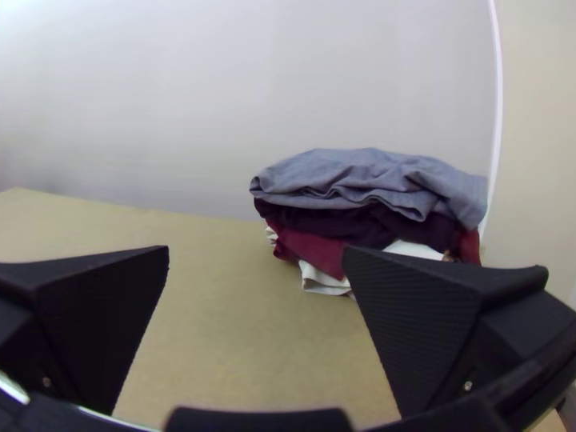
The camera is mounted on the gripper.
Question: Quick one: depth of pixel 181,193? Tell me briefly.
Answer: Somewhere near 629 millimetres.

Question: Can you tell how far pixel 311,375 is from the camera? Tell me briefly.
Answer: 218 millimetres, roughly.

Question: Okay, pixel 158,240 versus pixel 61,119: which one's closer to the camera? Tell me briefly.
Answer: Looks like pixel 158,240.

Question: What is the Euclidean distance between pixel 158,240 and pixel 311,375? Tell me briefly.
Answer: About 348 millimetres, straight-line.

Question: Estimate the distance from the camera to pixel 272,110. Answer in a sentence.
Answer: The depth is 567 millimetres.

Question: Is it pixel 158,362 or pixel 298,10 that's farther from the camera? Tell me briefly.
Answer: Probably pixel 298,10.

